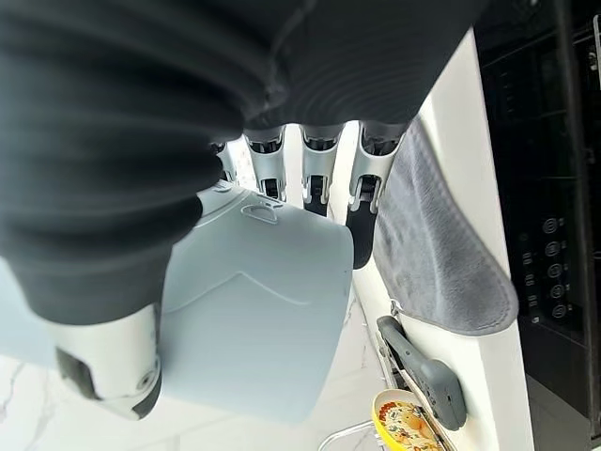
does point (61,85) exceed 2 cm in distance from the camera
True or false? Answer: True.
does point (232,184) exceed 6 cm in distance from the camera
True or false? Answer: True.
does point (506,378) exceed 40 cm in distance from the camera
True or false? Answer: False.
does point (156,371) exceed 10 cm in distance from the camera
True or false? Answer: False.
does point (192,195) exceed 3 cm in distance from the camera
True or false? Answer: True.
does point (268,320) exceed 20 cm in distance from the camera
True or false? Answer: False.
